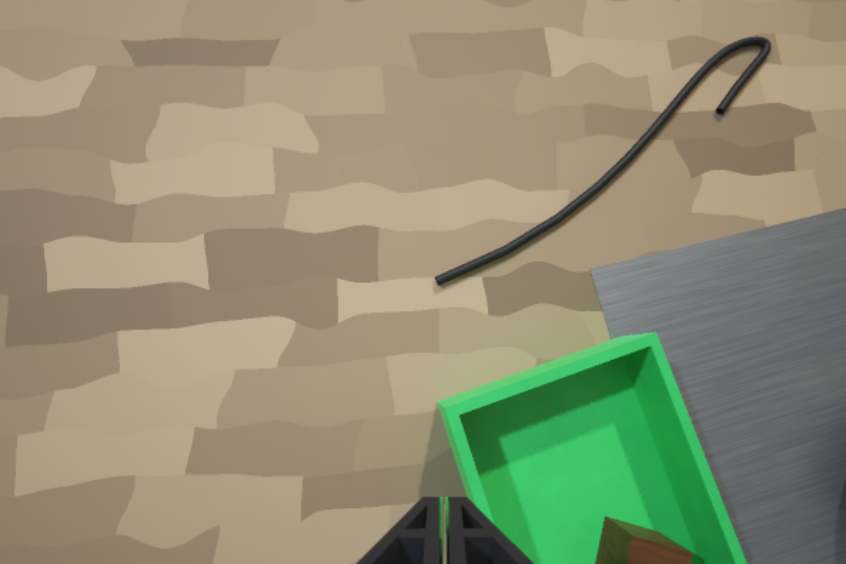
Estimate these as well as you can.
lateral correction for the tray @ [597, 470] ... right
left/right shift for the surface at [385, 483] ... left: 3.1 centimeters
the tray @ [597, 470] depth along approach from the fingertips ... 14.6 centimeters
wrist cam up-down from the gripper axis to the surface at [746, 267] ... up: 5.3 centimeters
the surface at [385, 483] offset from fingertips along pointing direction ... 13.6 centimeters
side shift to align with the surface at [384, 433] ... left: 3.3 centimeters
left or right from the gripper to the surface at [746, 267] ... right
